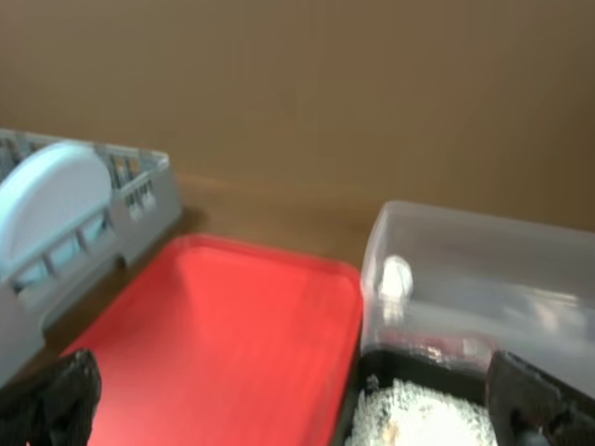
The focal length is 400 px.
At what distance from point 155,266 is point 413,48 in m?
0.483

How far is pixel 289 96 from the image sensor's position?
67.2 cm

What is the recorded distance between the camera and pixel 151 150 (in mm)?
817

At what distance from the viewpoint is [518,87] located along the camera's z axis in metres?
0.569

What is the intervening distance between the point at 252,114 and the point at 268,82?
0.067 metres

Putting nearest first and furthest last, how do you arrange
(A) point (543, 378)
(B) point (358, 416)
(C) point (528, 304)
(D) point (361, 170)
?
1. (A) point (543, 378)
2. (B) point (358, 416)
3. (C) point (528, 304)
4. (D) point (361, 170)

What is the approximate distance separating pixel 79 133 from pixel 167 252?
44.4 centimetres

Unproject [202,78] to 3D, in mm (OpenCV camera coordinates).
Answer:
(-166, -253, 699)

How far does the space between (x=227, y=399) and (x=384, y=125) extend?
1.543 ft

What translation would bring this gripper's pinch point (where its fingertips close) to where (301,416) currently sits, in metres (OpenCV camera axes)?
(0.006, 0.154, 0.295)

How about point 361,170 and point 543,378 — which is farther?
point 361,170

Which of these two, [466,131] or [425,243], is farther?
[466,131]

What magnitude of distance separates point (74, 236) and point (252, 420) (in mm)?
308

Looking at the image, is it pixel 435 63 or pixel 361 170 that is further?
pixel 361 170

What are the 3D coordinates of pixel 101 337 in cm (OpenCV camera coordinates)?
(-23.2, 13.5, 46.9)

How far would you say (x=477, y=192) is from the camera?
0.673 metres

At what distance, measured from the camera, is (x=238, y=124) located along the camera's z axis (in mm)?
729

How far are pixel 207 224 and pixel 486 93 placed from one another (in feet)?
1.551

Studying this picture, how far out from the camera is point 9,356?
16.66 inches

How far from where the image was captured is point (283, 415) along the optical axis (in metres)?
0.391

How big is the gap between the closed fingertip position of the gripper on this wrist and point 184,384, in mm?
371

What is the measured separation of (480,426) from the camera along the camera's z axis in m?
0.379

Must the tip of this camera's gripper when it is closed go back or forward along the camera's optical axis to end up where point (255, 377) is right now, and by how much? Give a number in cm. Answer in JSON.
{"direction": "forward", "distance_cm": 33.1}

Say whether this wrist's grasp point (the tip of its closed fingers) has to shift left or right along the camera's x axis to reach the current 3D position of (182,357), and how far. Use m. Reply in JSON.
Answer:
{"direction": "left", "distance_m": 0.127}

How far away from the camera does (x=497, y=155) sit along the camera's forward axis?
2.067 ft

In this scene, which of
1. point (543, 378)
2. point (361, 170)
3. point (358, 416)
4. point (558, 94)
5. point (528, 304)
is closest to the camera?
point (543, 378)

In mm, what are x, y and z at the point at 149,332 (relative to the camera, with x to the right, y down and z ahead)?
(-176, 131, 476)
